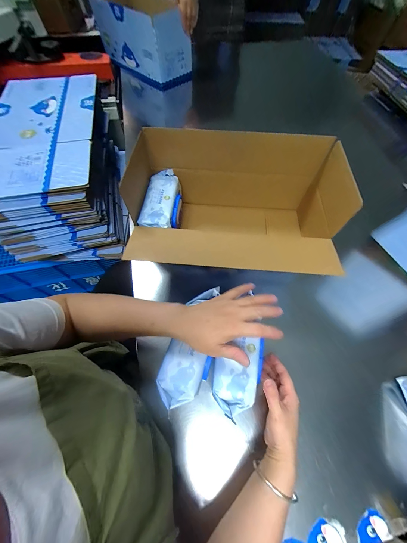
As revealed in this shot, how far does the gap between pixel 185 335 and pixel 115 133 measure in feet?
3.690

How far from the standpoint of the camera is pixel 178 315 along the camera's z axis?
30.9 cm

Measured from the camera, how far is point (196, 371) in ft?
1.045

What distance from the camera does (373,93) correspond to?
3.400ft

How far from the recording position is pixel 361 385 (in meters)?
0.716

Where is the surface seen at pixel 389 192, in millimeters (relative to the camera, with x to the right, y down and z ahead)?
(896, -378, 999)

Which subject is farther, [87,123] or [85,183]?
[87,123]

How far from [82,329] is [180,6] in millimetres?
1213

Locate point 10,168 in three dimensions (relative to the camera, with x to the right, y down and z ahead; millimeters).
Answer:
(-540, -287, 580)

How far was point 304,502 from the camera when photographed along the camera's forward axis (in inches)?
13.68

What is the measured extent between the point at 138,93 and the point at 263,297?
132.2cm

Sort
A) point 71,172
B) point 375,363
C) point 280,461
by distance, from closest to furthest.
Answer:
point 280,461
point 71,172
point 375,363

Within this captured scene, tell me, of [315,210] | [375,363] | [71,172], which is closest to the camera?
[315,210]

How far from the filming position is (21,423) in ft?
0.566

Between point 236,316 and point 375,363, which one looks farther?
point 375,363

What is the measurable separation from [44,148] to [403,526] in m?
1.130

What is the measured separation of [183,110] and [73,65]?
1.975 ft

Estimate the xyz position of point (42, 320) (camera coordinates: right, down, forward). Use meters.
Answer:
(-0.215, 0.066, 0.277)

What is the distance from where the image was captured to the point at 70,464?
0.172 m

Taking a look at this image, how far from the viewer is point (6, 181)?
1.828 feet

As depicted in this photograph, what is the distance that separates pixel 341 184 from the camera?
1.465 ft

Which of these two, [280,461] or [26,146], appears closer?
[280,461]

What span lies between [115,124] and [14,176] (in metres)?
0.656
